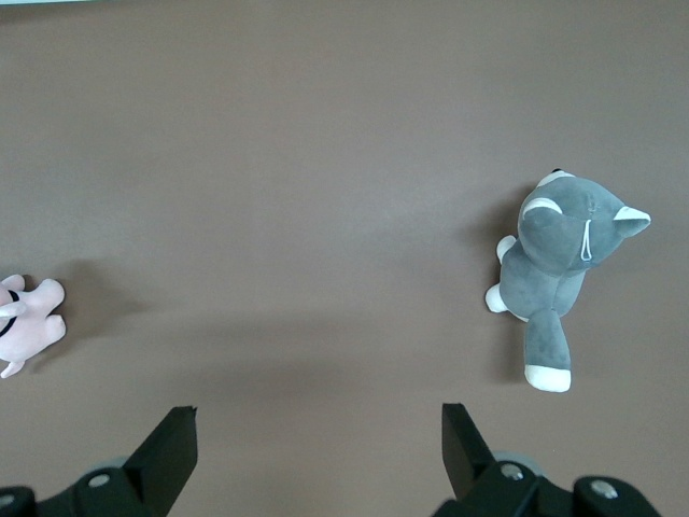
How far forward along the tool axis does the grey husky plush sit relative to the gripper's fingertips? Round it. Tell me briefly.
Close to 30 cm.
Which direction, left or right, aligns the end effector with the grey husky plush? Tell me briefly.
Right, that's it.
